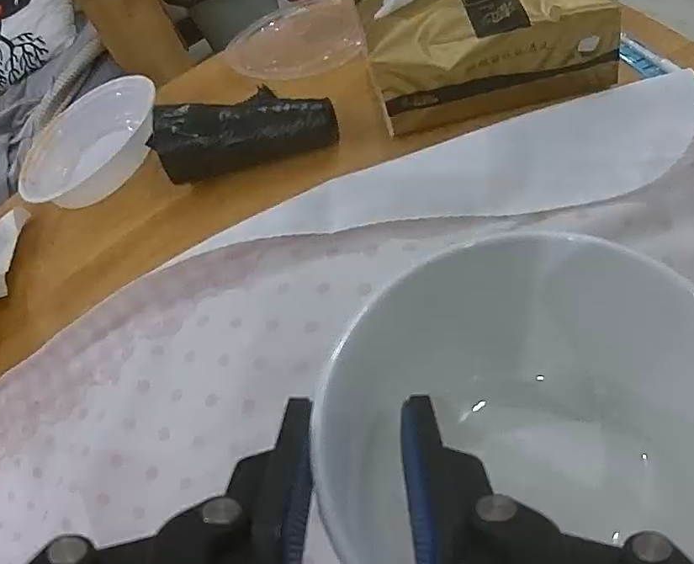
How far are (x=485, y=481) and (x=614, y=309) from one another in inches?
2.87

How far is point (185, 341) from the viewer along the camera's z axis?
273 millimetres

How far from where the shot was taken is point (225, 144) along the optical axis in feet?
1.031

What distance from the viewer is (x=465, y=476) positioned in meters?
0.090

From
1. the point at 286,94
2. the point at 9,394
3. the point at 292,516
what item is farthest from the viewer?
the point at 286,94

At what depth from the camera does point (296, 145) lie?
31.9cm

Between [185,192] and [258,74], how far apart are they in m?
0.124

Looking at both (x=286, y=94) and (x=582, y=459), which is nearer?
(x=582, y=459)

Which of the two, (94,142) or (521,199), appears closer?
(521,199)

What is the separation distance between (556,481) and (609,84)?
0.853 ft

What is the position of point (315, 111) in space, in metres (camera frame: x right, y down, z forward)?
(-0.020, -0.106, 0.310)

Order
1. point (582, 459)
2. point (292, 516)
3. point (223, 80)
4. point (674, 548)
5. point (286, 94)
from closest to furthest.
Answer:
point (674, 548), point (292, 516), point (582, 459), point (286, 94), point (223, 80)

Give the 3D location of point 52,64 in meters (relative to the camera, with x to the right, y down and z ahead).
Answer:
(-0.648, -0.473, 0.921)

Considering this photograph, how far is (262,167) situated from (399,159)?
0.102m

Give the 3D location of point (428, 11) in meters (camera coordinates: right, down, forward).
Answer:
(0.046, -0.155, 0.264)

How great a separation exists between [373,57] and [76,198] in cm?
24.7

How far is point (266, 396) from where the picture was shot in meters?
0.242

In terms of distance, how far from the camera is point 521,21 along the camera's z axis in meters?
0.250

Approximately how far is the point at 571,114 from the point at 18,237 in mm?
438

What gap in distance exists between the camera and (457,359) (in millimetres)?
141

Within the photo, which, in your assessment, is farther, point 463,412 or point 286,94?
point 286,94

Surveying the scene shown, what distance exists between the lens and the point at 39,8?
922 millimetres

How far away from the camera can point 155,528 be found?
0.217 m
